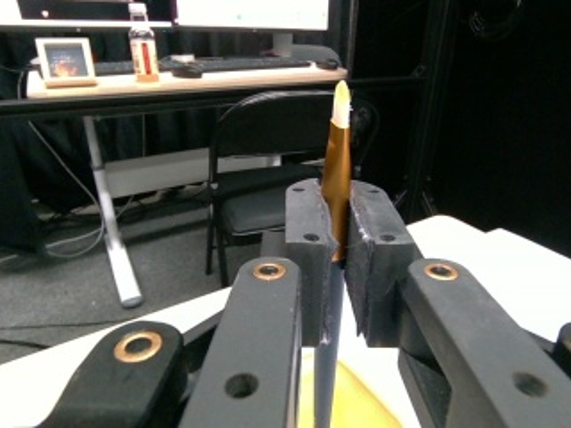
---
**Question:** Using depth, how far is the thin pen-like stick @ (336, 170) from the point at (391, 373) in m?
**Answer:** 0.29 m

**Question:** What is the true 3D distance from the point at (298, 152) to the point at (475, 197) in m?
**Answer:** 0.67 m

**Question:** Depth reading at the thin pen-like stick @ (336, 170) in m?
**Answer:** 0.10 m

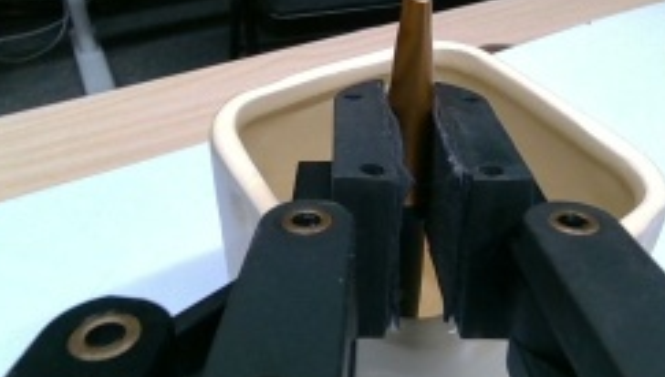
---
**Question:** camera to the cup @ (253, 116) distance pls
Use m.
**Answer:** 0.14 m

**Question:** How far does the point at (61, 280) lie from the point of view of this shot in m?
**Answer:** 0.24 m

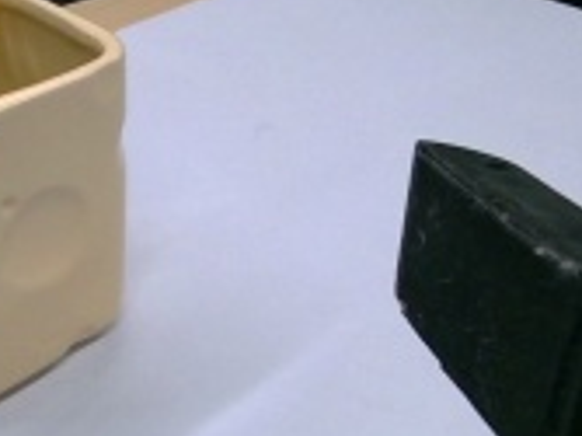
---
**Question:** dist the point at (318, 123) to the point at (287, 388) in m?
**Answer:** 0.18 m

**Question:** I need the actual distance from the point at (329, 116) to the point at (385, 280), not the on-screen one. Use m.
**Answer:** 0.13 m

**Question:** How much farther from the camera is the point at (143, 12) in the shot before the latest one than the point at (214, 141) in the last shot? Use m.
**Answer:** 1.43 m

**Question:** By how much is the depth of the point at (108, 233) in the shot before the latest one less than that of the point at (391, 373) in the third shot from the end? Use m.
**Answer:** 0.08 m

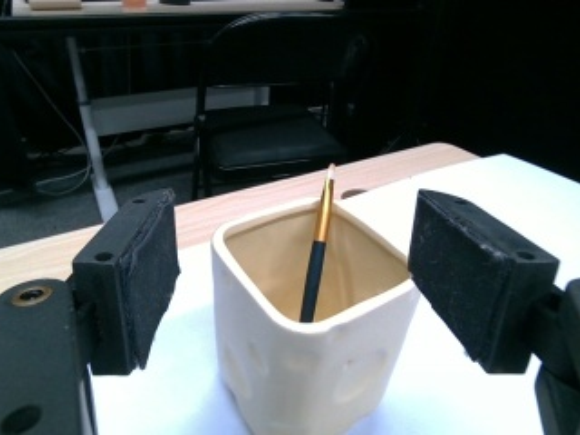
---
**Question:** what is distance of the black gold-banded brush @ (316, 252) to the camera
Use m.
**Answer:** 0.21 m

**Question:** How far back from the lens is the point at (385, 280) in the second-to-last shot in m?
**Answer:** 0.31 m

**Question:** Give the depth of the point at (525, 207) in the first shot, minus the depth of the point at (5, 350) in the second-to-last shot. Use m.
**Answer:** 0.89 m

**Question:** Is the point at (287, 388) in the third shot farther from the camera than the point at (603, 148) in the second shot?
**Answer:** Yes

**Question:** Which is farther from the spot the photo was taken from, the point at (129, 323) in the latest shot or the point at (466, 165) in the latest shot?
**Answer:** The point at (466, 165) in the latest shot

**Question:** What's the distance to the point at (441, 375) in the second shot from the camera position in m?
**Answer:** 0.09 m

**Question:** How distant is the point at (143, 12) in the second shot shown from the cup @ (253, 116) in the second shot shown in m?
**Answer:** 1.84 m

